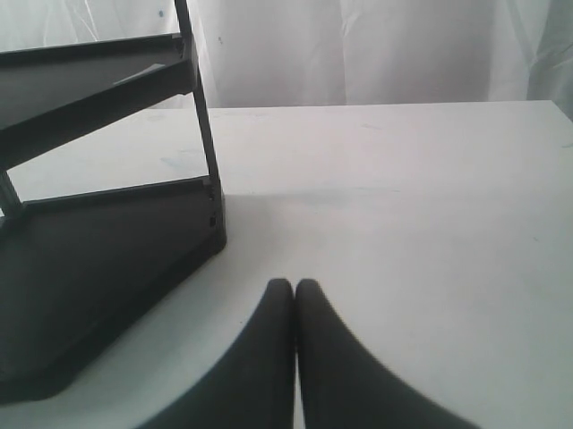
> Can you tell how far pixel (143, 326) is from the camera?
345 mm
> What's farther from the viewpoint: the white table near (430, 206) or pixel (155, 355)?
the white table near (430, 206)
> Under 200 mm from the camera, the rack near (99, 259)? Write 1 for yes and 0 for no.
0
